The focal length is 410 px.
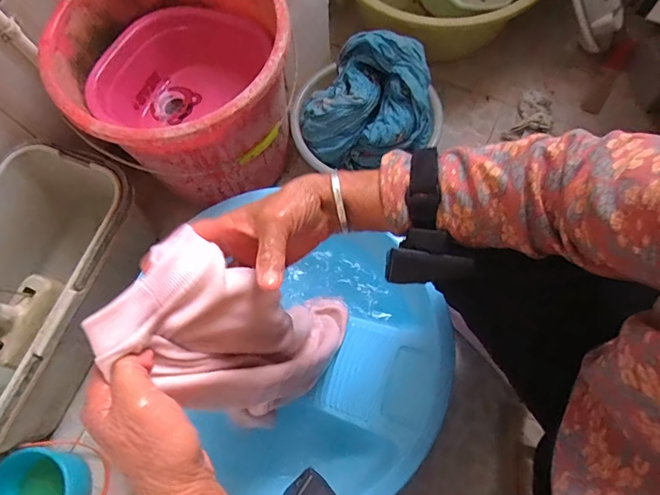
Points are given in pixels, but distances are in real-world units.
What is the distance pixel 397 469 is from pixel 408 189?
39.7 cm

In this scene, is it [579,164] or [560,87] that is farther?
[560,87]

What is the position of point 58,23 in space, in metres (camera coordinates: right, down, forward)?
(-0.405, -0.333, 0.614)

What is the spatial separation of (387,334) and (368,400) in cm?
10.3

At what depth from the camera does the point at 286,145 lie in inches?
31.63

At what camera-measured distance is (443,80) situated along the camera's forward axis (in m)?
1.00

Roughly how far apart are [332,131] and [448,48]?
37.9cm

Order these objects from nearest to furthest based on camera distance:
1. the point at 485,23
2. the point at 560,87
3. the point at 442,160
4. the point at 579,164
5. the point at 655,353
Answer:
the point at 655,353 → the point at 579,164 → the point at 442,160 → the point at 485,23 → the point at 560,87

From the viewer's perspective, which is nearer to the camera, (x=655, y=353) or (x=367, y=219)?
(x=655, y=353)

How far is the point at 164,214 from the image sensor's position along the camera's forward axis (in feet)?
2.79

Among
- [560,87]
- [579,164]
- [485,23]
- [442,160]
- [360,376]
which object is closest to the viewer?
[579,164]

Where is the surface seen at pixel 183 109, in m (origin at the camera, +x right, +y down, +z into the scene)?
(-0.272, -0.256, 0.765)

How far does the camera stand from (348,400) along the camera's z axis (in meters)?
0.63

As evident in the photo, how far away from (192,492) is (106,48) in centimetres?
74.1

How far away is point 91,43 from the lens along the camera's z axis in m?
0.69

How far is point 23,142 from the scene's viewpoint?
0.73 meters

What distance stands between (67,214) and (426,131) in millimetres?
736

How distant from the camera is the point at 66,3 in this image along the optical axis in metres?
0.62

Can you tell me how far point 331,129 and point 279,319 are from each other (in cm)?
49.1

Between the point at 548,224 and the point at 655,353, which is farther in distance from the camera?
the point at 548,224

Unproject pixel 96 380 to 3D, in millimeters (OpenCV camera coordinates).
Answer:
(-154, 88, 272)

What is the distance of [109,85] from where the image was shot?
0.69m

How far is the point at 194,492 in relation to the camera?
0.25m
